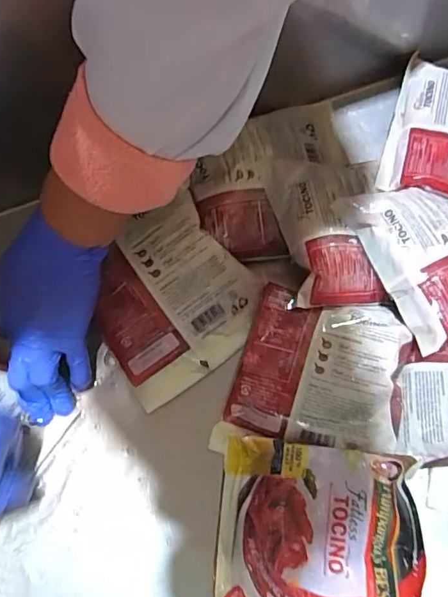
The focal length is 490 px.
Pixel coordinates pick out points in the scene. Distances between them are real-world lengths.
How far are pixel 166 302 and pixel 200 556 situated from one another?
0.684 ft

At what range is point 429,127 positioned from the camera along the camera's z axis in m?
0.450

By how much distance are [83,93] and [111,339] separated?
19.6cm

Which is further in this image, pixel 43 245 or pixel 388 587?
pixel 43 245

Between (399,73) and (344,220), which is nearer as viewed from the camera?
(344,220)

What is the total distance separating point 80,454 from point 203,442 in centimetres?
10.5

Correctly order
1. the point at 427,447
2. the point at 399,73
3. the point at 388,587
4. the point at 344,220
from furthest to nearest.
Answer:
the point at 399,73 → the point at 344,220 → the point at 427,447 → the point at 388,587

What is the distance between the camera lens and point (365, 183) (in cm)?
43.6

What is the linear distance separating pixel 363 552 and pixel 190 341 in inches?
8.50

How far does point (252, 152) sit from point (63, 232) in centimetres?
18.0

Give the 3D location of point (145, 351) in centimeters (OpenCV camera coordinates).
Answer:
(-6.7, 4.8, 42.2)

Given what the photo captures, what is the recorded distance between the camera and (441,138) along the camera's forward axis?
1.452 ft

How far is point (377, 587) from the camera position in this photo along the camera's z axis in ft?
1.068

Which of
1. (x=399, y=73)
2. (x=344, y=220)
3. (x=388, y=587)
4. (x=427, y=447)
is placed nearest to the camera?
(x=388, y=587)

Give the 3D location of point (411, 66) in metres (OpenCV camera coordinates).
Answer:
(0.175, -0.213, 0.477)

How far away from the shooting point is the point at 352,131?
1.625ft

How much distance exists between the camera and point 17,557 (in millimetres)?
384

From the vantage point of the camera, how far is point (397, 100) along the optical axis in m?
0.473

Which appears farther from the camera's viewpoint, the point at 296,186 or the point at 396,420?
the point at 296,186

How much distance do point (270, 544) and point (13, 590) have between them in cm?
21.2

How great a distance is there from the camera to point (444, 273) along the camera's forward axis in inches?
15.00

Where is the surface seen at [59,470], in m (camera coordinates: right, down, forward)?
(-0.139, 0.147, 0.406)

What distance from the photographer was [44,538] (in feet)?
1.280
